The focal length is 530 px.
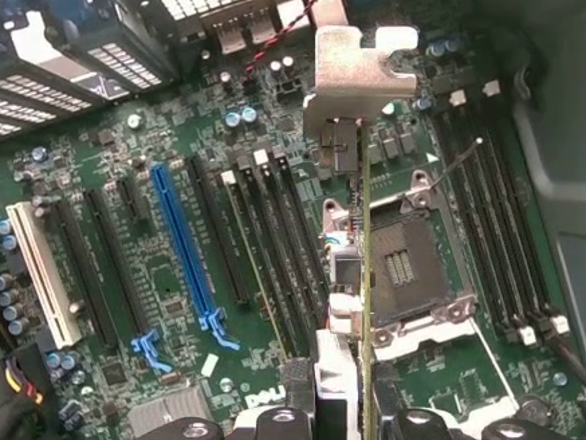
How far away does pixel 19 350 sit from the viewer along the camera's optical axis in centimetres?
30.4

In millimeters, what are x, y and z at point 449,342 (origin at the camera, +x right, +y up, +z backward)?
(95, -74, -316)

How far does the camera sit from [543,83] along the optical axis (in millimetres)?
272

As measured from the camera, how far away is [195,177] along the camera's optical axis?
30.2cm

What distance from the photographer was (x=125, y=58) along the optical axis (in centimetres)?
23.7

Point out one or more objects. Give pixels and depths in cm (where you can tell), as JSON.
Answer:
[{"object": "gpu", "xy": [364, 294]}, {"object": "open CPU socket", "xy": [400, 266], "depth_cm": 31.2}, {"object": "green motherboard", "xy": [153, 279], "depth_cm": 31.5}]

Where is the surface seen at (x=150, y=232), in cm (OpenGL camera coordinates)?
(-8.3, -0.7, -31.3)

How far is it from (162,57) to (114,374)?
0.609ft

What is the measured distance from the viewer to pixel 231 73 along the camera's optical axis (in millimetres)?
304

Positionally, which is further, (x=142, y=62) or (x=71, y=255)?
(x=71, y=255)

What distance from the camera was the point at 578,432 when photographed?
320 mm

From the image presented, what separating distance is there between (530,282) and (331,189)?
13.2 centimetres

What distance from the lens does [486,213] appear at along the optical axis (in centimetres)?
30.9

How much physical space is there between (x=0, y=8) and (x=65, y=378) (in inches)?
8.39

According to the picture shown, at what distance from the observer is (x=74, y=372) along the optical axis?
317mm

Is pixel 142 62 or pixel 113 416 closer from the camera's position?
pixel 142 62

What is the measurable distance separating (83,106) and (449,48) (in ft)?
0.689
